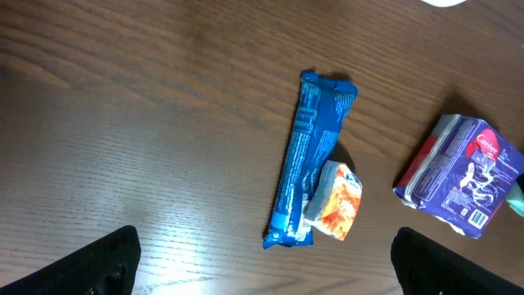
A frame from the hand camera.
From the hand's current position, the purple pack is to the right.
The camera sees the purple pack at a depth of 30.5 cm.
